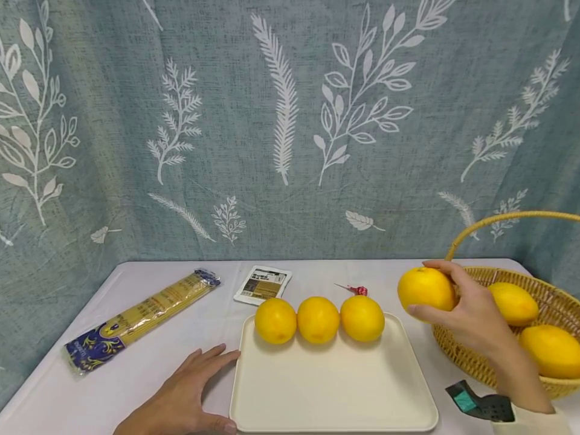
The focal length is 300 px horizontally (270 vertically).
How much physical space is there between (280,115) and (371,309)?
0.415 metres

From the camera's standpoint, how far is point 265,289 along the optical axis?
0.645 metres

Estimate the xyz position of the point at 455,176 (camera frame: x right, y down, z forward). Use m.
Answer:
(0.338, -0.094, 0.616)

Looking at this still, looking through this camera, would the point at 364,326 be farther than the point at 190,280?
No

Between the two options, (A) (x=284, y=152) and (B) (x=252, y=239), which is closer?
(A) (x=284, y=152)

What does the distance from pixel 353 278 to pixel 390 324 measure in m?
0.147

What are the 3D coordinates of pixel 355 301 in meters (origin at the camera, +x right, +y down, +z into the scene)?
(0.119, 0.170, 0.550)

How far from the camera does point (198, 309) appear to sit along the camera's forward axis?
0.603 m

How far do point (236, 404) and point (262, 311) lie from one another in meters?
0.156

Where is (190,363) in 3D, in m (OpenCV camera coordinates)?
(-0.162, 0.265, 0.484)

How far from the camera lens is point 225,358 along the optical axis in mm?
488

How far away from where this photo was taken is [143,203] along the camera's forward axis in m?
0.657

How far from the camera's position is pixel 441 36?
46.9cm

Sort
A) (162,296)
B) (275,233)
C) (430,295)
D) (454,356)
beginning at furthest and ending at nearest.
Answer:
1. (275,233)
2. (162,296)
3. (454,356)
4. (430,295)

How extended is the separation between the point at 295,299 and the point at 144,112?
49.4 cm

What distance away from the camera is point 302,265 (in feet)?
2.448

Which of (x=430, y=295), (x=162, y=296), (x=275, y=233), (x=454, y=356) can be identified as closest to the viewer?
(x=430, y=295)

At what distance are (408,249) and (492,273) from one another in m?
0.177

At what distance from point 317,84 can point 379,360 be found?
0.531 metres

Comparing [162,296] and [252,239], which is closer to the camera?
[162,296]

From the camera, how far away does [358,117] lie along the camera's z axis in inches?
21.41

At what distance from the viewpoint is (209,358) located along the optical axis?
49.5 cm

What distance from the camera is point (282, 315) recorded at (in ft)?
1.716
